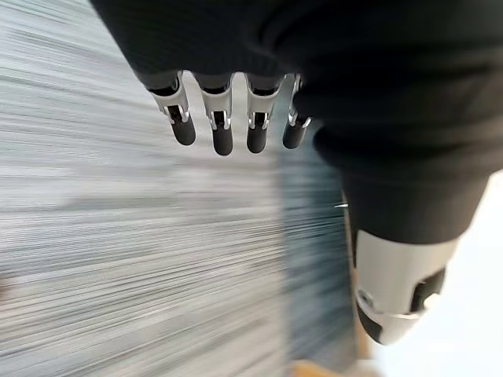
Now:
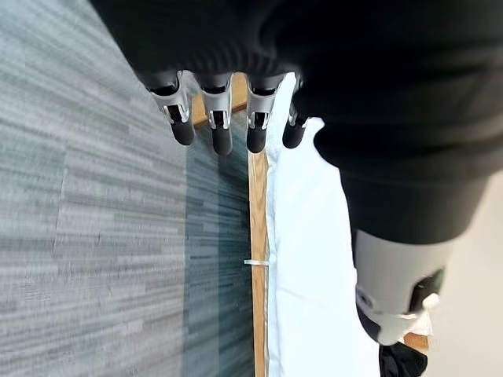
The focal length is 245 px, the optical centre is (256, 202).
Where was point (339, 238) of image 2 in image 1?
hidden
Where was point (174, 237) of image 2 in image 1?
[264, 190]
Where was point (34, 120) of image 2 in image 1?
[139, 92]
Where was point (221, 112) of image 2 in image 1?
on the gripper
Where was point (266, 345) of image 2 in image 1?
hidden
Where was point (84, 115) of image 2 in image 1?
hidden
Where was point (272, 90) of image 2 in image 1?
on the gripper
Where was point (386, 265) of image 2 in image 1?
on the gripper
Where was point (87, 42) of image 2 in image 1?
hidden
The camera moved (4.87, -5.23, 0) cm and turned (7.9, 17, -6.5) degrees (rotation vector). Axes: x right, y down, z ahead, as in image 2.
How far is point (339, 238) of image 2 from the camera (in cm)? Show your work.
Same point in image 1: hidden, so can't triangulate
Depth by eye ≈ 61.4 cm
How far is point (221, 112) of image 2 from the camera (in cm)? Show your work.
Same point in image 1: it moves with the camera, so can't triangulate
Depth by eye ≈ 15.5 cm
